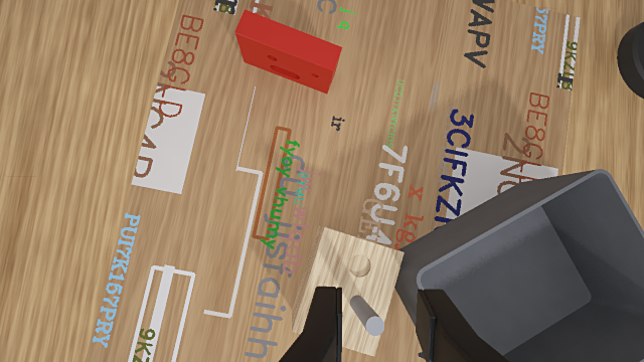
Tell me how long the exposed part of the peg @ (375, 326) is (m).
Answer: 0.061 metres
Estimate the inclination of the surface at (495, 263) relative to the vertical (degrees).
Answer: 90°
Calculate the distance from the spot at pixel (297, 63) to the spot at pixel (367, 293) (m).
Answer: 0.196 metres
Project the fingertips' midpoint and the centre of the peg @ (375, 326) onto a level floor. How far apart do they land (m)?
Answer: 0.034 metres
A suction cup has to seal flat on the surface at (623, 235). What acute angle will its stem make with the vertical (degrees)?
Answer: 90°
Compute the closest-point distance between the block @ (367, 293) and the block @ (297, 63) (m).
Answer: 0.128 metres
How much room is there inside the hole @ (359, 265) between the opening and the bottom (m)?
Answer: 0.004 metres
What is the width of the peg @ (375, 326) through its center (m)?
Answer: 0.011 metres
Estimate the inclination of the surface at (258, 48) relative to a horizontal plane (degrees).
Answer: 90°
